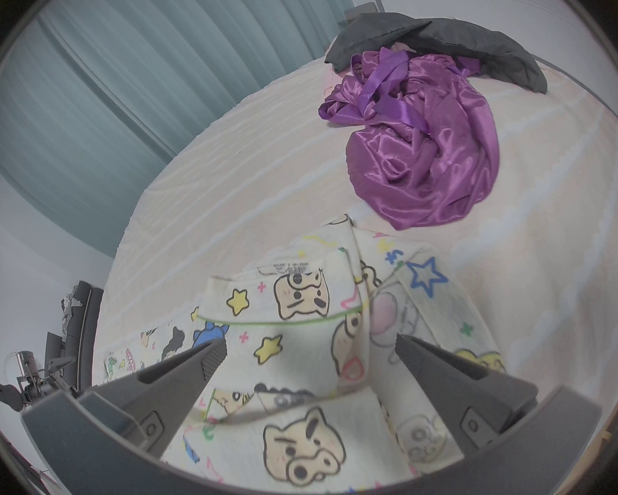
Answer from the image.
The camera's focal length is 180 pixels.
pixel (431, 330) distance to camera ... 9.3 cm
pixel (147, 177) depth value ... 112.0 cm
pixel (158, 304) distance from lens ... 22.9 cm
pixel (468, 263)–pixel (410, 346) distance ... 7.6 cm
closer one (pixel (410, 346), pixel (468, 263)) ... pixel (410, 346)
depth at pixel (472, 239) ... 10.3 cm
pixel (320, 220) camera distance ... 16.8 cm
real distance pixel (431, 330) to pixel (472, 239) ... 7.1 cm
